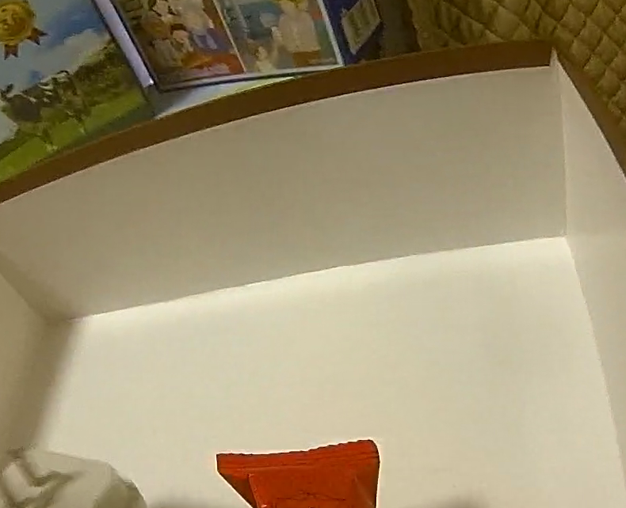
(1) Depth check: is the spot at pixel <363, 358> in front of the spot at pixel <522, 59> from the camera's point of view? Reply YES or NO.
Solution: NO
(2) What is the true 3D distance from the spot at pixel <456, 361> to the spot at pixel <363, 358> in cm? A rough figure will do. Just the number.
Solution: 5
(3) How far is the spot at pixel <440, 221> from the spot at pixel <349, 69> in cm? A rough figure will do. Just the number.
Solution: 9
